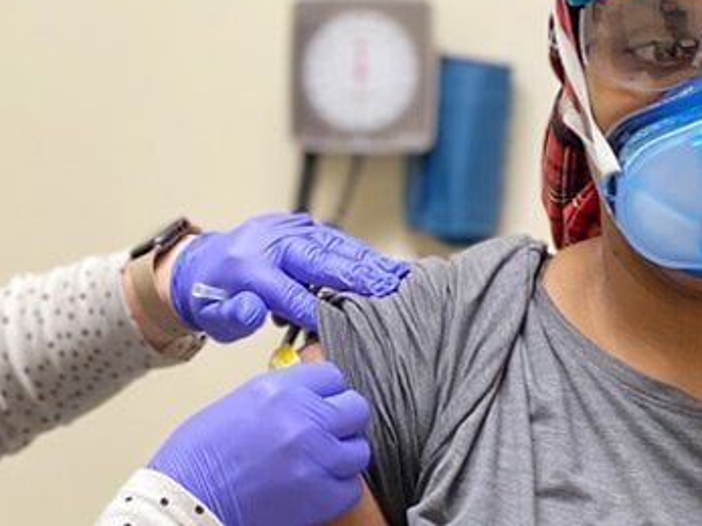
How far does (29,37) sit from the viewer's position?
2.03 meters

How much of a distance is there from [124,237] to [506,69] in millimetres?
572

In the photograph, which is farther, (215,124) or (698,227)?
(215,124)

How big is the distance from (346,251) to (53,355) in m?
0.39

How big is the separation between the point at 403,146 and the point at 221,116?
0.88 ft

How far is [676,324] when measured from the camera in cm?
121

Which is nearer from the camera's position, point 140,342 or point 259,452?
point 259,452

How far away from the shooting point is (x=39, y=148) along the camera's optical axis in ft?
6.74

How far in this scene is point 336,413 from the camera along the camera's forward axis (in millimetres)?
1152

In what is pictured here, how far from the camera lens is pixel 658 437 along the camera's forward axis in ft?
3.79

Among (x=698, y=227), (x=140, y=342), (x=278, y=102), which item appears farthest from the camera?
(x=278, y=102)

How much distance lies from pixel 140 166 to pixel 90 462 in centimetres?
43

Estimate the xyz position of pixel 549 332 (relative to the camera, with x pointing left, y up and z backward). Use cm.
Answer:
(-16, -6, -123)

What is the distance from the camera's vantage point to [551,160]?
1327 millimetres

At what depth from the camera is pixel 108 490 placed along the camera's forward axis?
208cm

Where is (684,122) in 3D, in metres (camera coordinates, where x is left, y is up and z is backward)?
(-0.24, 0.10, -1.11)

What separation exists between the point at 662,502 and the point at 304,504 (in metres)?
0.26

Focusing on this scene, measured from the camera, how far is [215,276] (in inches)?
58.4

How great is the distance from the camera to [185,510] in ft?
3.74

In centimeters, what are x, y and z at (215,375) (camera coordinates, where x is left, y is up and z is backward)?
(18, -15, -199)

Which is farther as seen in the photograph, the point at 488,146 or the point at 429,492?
the point at 488,146

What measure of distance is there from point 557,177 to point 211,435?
1.28 ft

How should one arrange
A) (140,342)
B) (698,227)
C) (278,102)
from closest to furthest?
(698,227) < (140,342) < (278,102)
